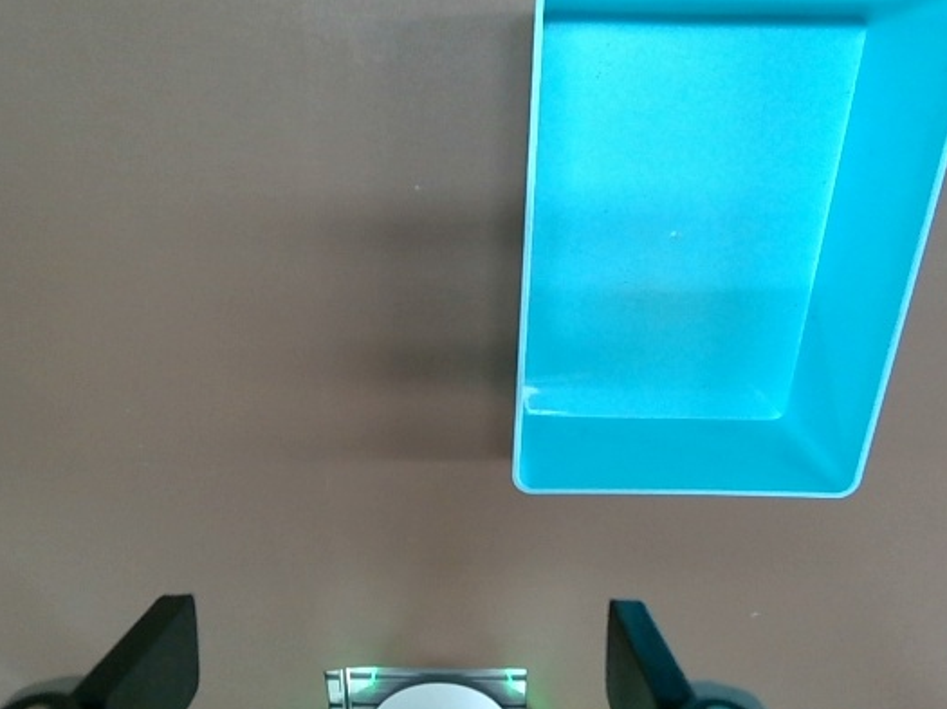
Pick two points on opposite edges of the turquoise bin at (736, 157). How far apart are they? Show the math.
Real size: about 24.9 cm
Opposite edges: (527, 223), (923, 243)
Size in the image = sqrt((923 - 527)^2 + (243 - 223)^2) = 397 px
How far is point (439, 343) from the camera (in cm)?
54.8
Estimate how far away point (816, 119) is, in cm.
48.1
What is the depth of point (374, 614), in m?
0.65
